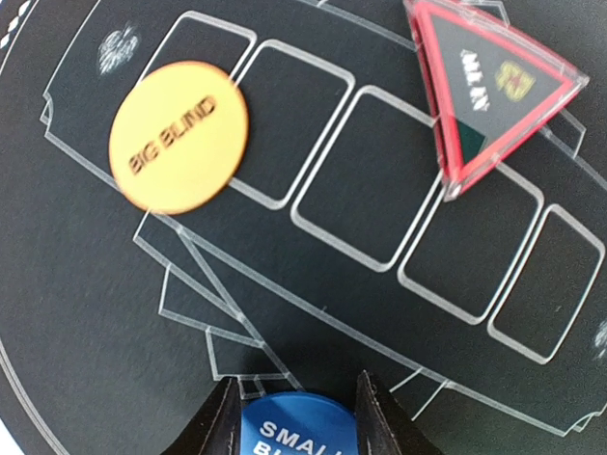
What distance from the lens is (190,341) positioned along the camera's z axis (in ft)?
0.33

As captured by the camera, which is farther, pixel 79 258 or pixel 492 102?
pixel 79 258

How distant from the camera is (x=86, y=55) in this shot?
10.3cm

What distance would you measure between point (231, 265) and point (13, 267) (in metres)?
0.11

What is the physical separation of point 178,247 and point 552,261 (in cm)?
12.2

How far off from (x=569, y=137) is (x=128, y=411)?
19.1 centimetres

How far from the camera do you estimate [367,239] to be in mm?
94

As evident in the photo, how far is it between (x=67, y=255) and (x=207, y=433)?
0.292ft

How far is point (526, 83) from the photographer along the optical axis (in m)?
0.08

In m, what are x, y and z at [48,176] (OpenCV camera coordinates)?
(-0.103, -0.020, 0.106)

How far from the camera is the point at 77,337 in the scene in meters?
0.11

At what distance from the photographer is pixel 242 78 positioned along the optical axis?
96 millimetres

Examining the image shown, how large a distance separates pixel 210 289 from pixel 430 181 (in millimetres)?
74

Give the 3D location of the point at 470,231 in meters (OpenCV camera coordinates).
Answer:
(0.050, 0.001, 0.091)

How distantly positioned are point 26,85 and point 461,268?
194 mm

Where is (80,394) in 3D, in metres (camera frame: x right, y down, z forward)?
(-0.095, 0.072, 0.108)

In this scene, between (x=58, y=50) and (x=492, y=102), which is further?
(x=58, y=50)

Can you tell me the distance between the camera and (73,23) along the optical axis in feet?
0.34

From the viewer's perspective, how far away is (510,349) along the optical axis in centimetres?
9.0

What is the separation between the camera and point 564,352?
0.09m
